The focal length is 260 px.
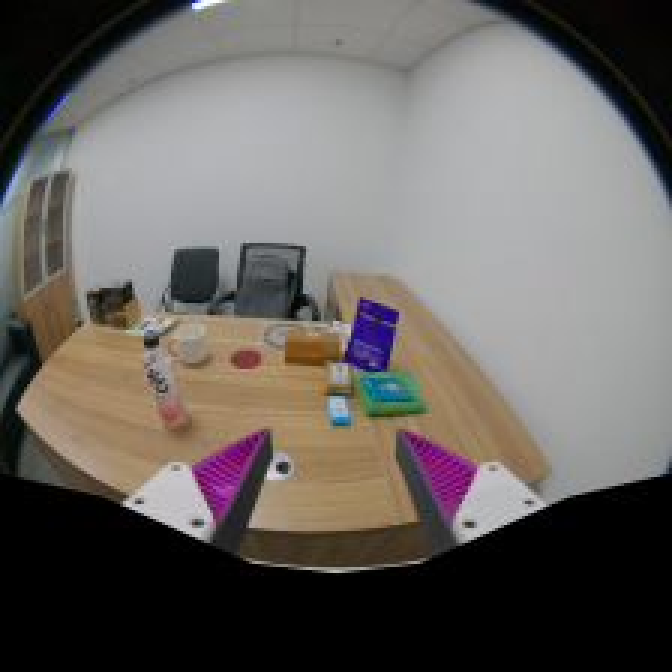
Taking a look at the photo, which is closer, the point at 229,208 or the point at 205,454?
the point at 205,454

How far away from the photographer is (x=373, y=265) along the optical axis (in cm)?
202.0

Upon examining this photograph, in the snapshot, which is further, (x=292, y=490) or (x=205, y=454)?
(x=205, y=454)

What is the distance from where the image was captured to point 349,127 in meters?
1.485

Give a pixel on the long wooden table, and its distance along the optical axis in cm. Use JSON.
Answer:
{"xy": [286, 451], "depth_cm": 46.4}

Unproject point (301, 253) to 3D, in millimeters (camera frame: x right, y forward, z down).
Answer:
(-217, 1571, -508)

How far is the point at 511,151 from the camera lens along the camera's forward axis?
1.897ft

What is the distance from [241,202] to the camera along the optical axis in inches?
65.82

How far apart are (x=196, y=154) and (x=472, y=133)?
6.092 ft

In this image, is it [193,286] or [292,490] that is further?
[193,286]

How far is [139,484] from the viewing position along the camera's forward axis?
305 millimetres

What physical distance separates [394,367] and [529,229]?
2.065 ft

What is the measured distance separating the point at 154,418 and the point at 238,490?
530 millimetres

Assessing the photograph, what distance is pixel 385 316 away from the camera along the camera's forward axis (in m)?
0.675

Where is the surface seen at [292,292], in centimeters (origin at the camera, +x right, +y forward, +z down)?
(-26.0, 153.2, -25.3)

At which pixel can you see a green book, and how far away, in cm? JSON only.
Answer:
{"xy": [391, 391], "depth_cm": 61.8}

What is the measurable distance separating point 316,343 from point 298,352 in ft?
0.183

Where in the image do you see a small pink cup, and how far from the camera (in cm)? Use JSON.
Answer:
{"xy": [190, 349], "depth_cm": 61.0}

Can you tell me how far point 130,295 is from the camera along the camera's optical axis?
72.8cm

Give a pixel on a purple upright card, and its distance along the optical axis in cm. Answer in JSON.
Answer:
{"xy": [379, 334], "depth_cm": 69.4}

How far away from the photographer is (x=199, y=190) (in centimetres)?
156.2

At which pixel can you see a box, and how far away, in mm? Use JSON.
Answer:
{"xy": [310, 346], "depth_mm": 702}

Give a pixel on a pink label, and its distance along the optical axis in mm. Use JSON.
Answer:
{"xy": [166, 382], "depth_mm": 396}
